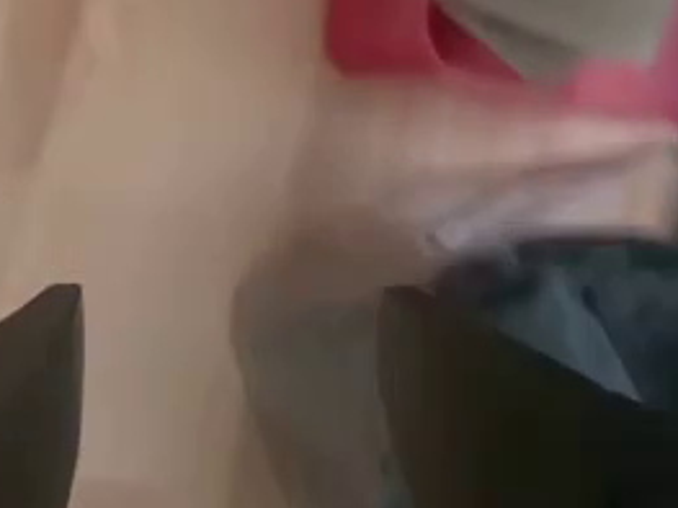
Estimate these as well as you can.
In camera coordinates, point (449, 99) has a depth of 41.1 centimetres.
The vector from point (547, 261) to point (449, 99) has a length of 14.3 centimetres.
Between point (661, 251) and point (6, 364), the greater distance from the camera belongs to point (661, 251).
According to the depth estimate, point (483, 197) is 43.2 centimetres from the camera.
